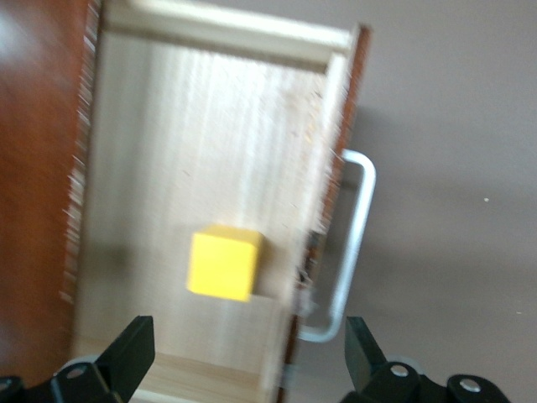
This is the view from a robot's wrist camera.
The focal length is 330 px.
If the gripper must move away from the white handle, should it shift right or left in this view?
left
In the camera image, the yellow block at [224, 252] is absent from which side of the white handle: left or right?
right
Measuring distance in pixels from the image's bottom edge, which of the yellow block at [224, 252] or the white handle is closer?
the white handle
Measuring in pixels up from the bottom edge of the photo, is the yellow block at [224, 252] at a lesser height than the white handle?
no
